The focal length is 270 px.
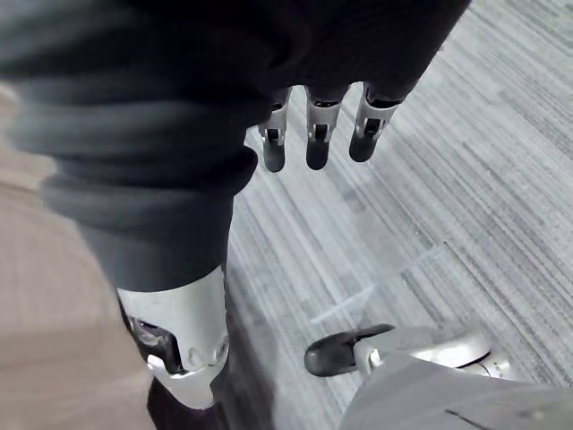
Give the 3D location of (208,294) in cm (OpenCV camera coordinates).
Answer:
(-1.9, 1.9, 7.3)

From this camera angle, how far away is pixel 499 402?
0.132 meters

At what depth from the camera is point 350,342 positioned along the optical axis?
0.490 m

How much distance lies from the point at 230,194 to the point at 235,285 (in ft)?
1.969

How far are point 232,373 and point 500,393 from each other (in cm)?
55.3

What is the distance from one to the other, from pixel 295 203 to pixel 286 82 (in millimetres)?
568

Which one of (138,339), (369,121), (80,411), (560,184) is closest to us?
(138,339)

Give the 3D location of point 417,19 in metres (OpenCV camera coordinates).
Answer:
(0.034, -0.051, 0.067)

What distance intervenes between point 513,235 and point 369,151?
0.498 meters

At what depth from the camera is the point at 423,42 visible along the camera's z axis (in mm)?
76

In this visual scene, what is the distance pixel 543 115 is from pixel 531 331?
41.8cm

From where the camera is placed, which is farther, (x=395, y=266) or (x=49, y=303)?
(x=395, y=266)

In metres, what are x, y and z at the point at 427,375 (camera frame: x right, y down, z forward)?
(0.107, 0.109, 0.196)

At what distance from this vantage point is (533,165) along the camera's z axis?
0.515 m

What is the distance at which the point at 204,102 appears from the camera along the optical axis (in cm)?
5.0

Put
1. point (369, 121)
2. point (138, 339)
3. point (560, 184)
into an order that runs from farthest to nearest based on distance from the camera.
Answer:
point (560, 184) > point (369, 121) > point (138, 339)

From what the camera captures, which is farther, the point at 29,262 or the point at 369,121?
the point at 29,262

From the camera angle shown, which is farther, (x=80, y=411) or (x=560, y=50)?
(x=560, y=50)

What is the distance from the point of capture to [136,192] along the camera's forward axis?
2.12 inches

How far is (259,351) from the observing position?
58.3cm

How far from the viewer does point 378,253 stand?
56.0 centimetres

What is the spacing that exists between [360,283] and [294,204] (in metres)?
0.231

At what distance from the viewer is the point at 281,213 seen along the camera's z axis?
646 millimetres
